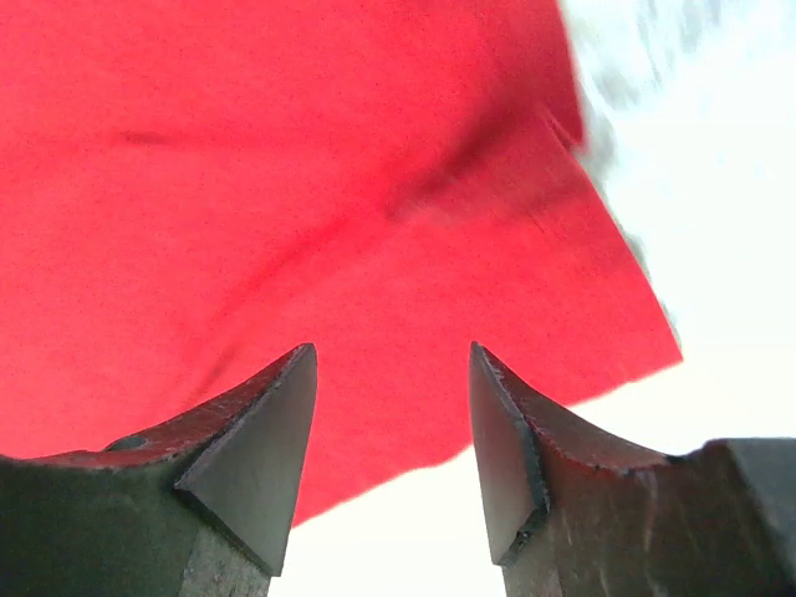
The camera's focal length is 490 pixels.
How far do the fingertips need to slide left or right to match up with the red cloth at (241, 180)?
Answer: 6.2 centimetres to the left or so.
From the fingertips, how far forward (along the gripper axis) is the red cloth?
Answer: 8.0 centimetres or so.
